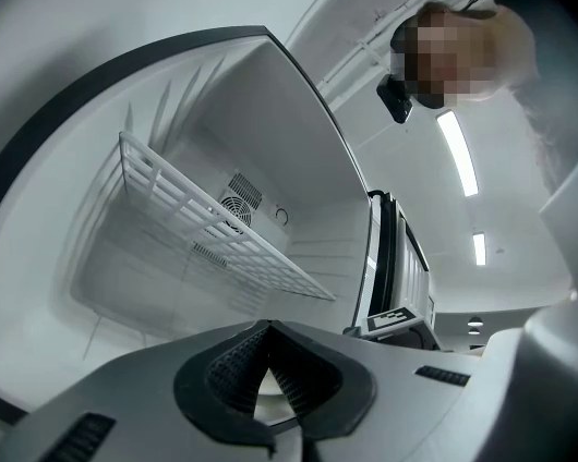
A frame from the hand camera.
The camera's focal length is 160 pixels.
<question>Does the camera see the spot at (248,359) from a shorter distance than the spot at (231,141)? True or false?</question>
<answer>True.</answer>
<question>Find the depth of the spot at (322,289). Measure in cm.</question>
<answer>25.5</answer>
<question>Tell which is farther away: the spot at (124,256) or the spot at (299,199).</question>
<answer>spot at (299,199)</answer>
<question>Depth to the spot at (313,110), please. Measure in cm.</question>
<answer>24.2</answer>
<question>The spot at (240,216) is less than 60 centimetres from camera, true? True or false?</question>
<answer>True.</answer>
